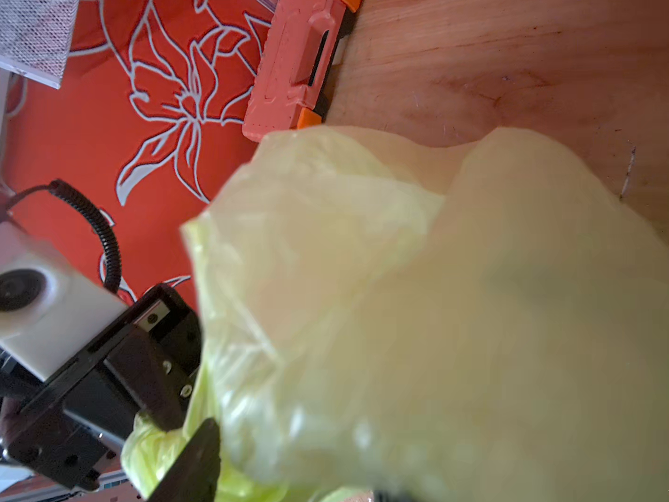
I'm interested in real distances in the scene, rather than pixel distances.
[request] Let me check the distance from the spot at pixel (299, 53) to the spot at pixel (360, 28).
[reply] 0.101 meters
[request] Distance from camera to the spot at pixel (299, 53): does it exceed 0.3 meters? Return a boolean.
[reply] true
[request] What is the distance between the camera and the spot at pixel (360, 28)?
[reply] 0.508 meters
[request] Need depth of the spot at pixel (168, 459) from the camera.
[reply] 0.118 meters
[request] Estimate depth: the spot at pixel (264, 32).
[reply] 0.638 meters
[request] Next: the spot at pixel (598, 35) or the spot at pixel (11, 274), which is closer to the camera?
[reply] the spot at pixel (11, 274)
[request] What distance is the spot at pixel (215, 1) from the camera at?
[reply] 0.564 meters
